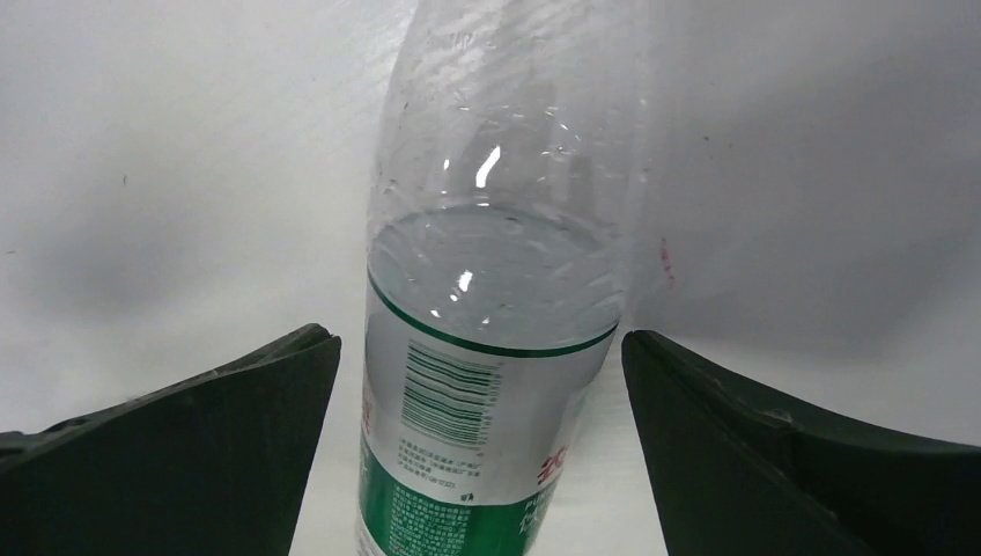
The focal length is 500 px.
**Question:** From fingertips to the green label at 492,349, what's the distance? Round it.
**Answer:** 3 centimetres.

